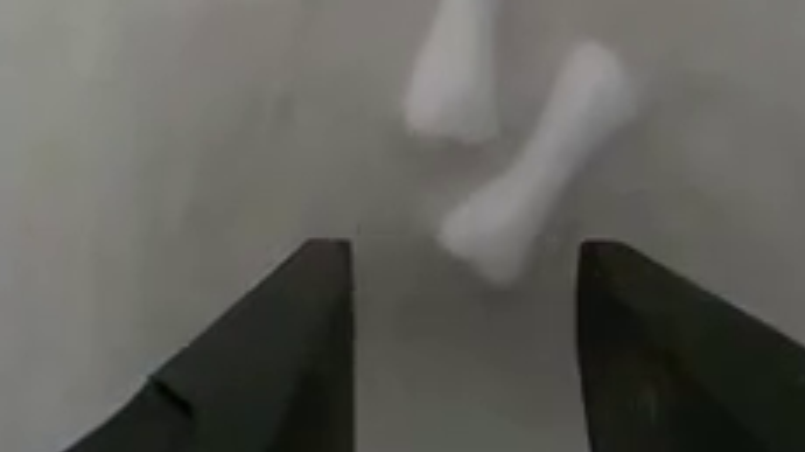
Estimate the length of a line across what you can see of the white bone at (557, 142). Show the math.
Real size ≈ 2.6 cm
Edge pixels: (470, 263), (618, 59)
Size in the image = √((618 - 470)² + (263 - 59)²) = 252 px
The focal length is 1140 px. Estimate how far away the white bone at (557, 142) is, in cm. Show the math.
Depth = focal length · real size / size in the image = 1140 · 2.6 / 252 = 11.8 cm
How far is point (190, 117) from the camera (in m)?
0.11
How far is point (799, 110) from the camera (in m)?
0.12
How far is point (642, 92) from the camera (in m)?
0.12
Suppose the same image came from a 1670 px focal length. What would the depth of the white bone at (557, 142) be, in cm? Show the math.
Depth = focal length · real size / size in the image = 1670 · 2.6 / 252 = 17.2 cm
